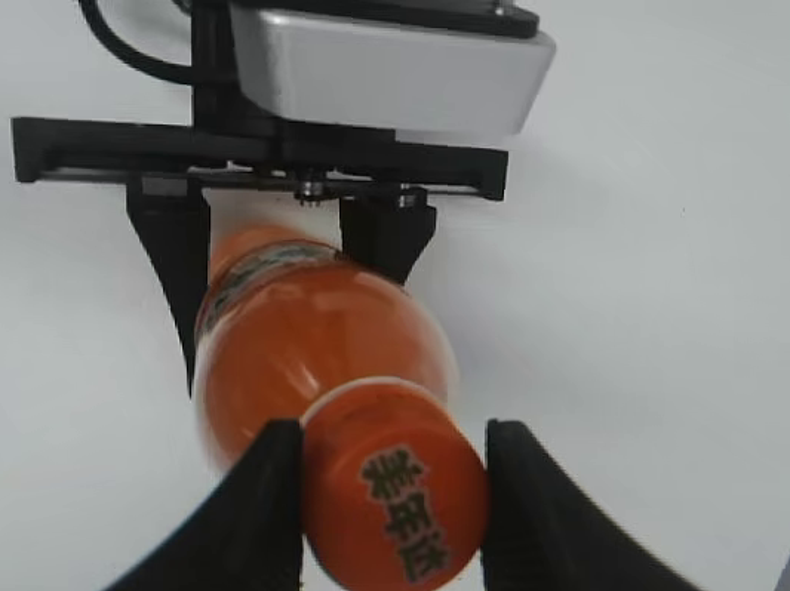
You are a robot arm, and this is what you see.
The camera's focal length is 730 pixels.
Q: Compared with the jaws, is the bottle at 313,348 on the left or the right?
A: left
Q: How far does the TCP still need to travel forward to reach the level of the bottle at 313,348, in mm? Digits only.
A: 27
